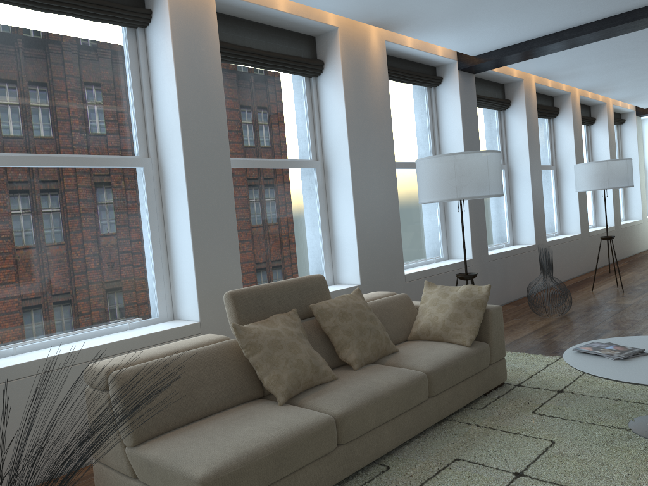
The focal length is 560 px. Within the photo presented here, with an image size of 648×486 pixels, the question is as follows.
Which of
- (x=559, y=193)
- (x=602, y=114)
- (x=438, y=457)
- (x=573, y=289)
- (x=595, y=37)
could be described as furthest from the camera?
(x=602, y=114)

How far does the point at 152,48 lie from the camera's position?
155 inches

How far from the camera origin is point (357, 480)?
2.74 m

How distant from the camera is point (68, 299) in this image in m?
3.55

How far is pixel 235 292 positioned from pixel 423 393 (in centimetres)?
122

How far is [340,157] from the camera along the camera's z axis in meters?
5.15

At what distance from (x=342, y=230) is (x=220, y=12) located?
2.12m

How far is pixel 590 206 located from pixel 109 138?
949 cm

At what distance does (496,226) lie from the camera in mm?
7838

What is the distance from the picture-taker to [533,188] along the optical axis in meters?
7.99

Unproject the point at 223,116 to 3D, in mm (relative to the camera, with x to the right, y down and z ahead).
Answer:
(-726, -919, 4065)

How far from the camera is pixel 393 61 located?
6115mm

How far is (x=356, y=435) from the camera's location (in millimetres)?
2758

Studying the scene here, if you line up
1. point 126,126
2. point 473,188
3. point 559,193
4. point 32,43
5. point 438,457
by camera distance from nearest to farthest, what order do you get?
point 438,457, point 32,43, point 126,126, point 473,188, point 559,193

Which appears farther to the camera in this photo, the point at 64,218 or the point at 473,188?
the point at 473,188

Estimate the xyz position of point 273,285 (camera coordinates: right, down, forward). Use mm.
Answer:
(-308, 259, 3396)

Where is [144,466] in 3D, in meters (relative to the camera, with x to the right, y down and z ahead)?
(-0.77, 0.96, 2.41)

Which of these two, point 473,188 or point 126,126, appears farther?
point 473,188

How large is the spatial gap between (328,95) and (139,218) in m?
2.18

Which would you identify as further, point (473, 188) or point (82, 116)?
point (473, 188)

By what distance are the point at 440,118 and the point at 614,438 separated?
4.58m

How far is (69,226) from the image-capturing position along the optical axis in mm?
3566

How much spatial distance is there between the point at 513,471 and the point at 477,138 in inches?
192
